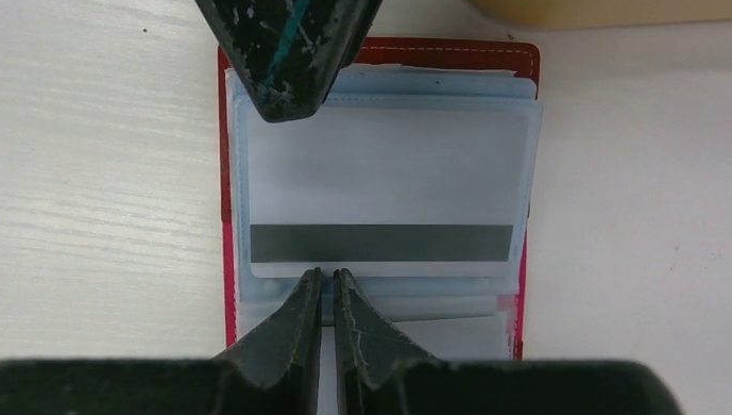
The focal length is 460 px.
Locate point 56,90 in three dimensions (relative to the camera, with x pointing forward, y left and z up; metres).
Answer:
(0.135, 0.095, 0.036)

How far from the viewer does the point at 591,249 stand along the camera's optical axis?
0.171 meters

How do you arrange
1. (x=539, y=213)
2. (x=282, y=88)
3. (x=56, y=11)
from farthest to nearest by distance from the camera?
(x=539, y=213) > (x=56, y=11) > (x=282, y=88)

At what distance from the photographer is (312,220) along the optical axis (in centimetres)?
14.3

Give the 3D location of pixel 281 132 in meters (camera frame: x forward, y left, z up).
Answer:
(0.138, 0.026, 0.022)

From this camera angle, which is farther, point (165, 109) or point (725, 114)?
point (725, 114)

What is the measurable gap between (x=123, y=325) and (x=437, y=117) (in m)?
0.122

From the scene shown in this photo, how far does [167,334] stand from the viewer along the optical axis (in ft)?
0.485

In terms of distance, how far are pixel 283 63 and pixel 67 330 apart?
122 millimetres

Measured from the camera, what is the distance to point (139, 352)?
14.7cm

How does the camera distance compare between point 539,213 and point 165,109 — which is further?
point 539,213

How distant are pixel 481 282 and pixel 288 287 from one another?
0.213ft

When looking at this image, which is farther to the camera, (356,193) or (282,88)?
(356,193)

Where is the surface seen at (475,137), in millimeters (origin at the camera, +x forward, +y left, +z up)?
(147, -34, 22)

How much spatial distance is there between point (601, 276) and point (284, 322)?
12.9 cm

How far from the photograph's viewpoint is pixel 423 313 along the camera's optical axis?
15.6cm

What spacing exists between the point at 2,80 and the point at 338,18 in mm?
120

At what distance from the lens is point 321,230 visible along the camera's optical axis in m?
0.144

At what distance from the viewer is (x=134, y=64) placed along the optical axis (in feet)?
0.453

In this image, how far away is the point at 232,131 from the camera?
13.9cm

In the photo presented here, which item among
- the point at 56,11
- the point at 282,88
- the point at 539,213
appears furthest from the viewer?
the point at 539,213

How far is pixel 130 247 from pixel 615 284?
17.2 cm

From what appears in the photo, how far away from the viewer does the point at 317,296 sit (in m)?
0.117
